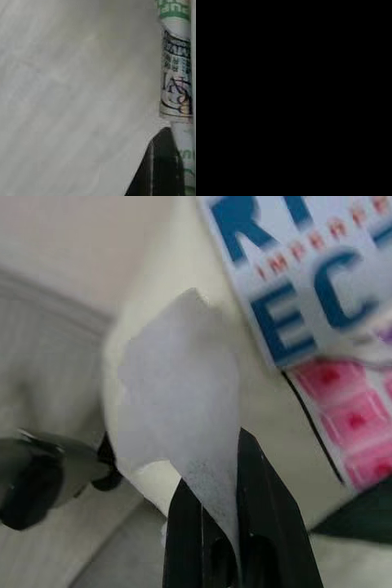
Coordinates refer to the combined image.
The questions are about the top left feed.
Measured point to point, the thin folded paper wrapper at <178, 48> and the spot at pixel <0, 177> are 64.0 cm apart.
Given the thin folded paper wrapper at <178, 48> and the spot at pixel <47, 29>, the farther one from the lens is the spot at pixel <47, 29>.
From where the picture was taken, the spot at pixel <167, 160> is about 8.2 cm away.
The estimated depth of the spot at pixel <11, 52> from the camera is 61.8 cm.
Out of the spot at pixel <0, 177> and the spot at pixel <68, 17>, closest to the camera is the spot at pixel <68, 17>.
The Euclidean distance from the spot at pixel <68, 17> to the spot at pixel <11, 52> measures 10.6 cm.
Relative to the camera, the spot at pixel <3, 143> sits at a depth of 66.8 cm.
